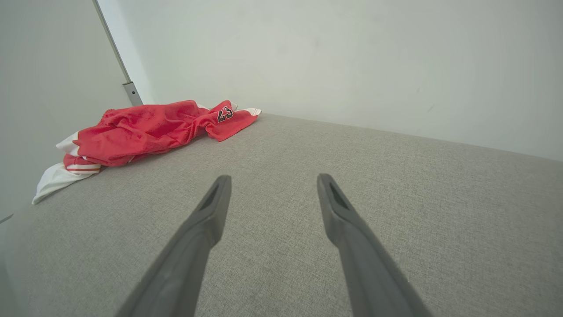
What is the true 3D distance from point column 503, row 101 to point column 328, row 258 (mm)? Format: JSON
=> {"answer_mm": 493}
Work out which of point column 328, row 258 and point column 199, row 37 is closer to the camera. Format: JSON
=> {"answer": "point column 328, row 258"}
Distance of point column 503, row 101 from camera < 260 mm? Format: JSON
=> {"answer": false}
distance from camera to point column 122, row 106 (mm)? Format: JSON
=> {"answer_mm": 959}
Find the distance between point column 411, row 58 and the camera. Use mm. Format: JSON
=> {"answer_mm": 446}
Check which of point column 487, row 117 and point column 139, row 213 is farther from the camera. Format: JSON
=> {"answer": "point column 487, row 117"}
